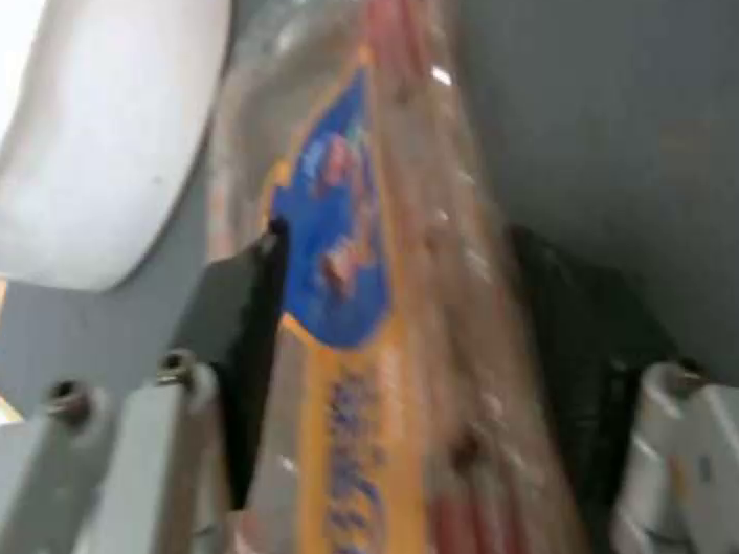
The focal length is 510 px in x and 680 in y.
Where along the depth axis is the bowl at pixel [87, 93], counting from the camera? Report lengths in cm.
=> around 21.0 centimetres
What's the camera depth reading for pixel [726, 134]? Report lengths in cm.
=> around 11.7 centimetres
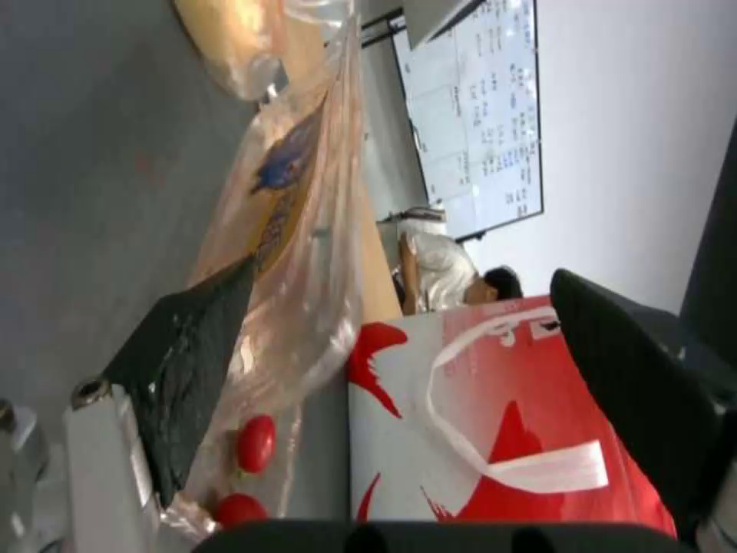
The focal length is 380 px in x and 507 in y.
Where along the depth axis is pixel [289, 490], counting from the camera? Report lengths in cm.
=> around 27.8 centimetres
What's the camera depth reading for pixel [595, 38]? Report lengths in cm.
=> around 243.7 centimetres
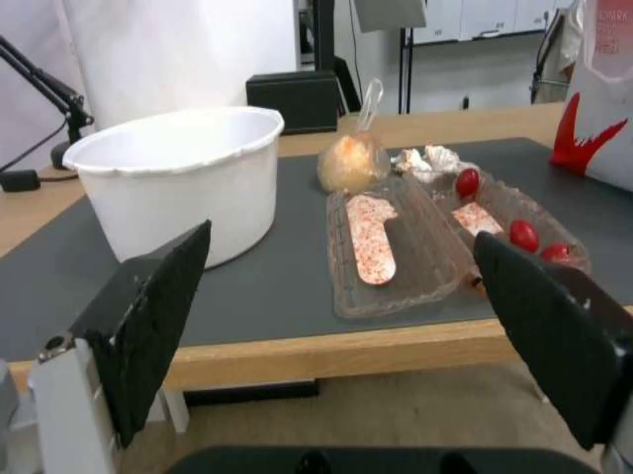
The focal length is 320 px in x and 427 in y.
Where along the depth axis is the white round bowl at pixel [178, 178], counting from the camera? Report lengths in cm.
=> around 26.7 centimetres
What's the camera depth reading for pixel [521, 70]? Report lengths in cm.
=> around 288.9 centimetres
